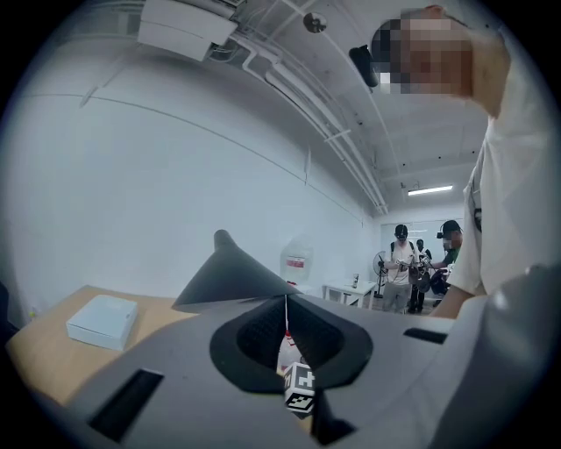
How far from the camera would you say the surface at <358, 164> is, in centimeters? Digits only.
212.5
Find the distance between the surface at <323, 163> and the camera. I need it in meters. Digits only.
2.144
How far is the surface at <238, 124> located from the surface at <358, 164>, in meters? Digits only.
2.116
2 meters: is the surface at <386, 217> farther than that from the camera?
Yes.
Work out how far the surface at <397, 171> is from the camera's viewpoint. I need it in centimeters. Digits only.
291.1
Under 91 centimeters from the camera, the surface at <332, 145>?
No.
